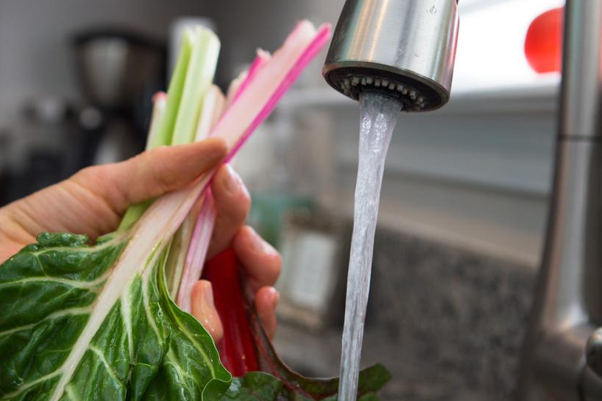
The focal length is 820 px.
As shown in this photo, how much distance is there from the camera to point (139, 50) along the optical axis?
2.35 meters

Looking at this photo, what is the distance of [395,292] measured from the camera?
115 centimetres

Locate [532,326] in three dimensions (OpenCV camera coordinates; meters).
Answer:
(0.18, 0.10, 0.65)

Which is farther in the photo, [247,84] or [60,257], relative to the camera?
[247,84]

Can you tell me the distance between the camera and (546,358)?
24.6 inches

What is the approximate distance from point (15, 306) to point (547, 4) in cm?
83

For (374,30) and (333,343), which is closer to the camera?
(374,30)

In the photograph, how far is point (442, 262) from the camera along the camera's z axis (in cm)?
102

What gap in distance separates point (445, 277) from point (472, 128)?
19 cm

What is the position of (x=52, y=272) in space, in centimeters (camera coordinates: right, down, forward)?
(-16, 5, 52)

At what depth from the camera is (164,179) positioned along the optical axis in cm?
65

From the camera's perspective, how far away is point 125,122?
7.29ft

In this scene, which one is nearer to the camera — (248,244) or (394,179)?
(248,244)

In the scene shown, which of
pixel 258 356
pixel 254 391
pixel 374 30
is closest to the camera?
pixel 374 30

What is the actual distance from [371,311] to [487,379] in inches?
12.1

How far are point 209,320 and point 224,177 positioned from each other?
0.49ft

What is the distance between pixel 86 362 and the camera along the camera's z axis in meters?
0.47

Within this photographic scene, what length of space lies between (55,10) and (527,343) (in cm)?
227

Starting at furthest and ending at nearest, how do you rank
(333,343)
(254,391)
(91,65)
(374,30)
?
(91,65), (333,343), (254,391), (374,30)

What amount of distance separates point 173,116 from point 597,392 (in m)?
0.41

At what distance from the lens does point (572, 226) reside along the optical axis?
0.63m

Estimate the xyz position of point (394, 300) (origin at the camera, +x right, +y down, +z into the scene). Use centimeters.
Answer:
(13, 14, 115)

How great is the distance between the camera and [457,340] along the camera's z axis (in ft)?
3.24
